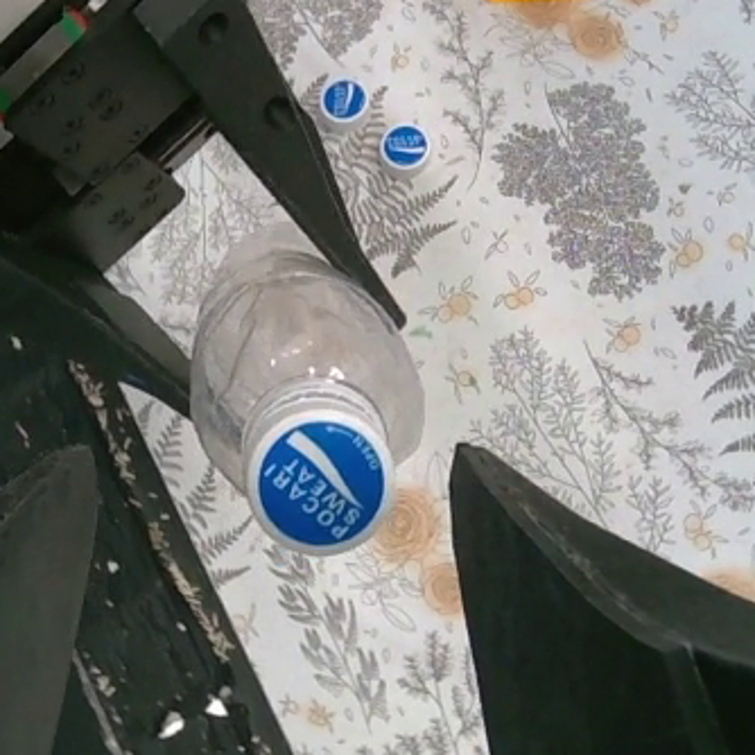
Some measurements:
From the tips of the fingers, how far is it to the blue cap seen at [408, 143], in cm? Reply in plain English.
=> Straight-line range from the fingertips to the blue cap seen at [408, 143]: 39.7 centimeters.
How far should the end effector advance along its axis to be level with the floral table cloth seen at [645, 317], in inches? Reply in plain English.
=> Counting only the direction the gripper points, the floral table cloth seen at [645, 317] is ahead of the jaw tips by 9.8 inches.
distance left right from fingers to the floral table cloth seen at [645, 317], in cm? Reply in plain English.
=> The left/right gap between the gripper fingers and the floral table cloth seen at [645, 317] measures 20.2 centimeters right.
